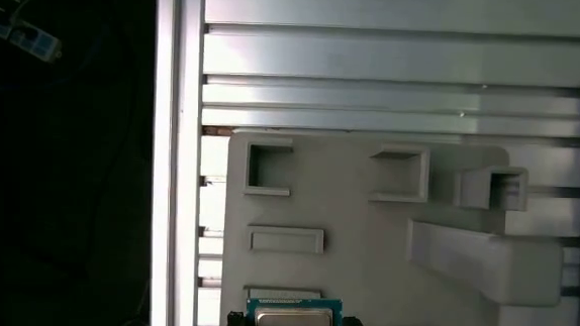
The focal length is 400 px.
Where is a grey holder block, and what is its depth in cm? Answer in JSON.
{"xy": [513, 270], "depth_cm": 17.0}
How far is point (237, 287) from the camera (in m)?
0.310
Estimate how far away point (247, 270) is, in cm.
30.9
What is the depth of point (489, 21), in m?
0.311
